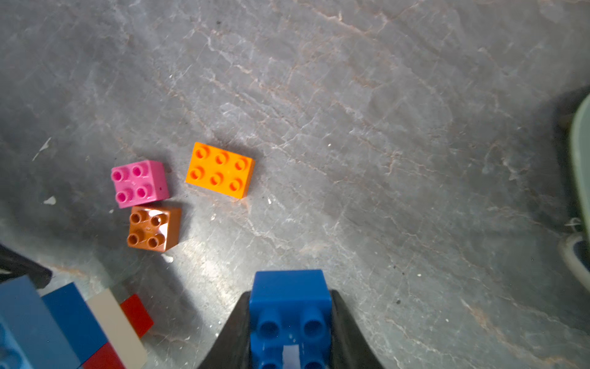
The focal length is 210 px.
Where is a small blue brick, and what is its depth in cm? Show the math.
Position in the image: (66, 305)
Edge pixels: (57, 289), (95, 352)
Apparent span = sqrt((95 - 57)**2 + (352 - 289)**2) = 74 px
Actual span ~ 4.7 cm
Distance from the camera = focal length * actual span / apparent span = 210 * 4.7 / 74 = 13.3 cm
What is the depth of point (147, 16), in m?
0.18
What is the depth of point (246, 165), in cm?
16.7
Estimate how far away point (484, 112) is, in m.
0.19
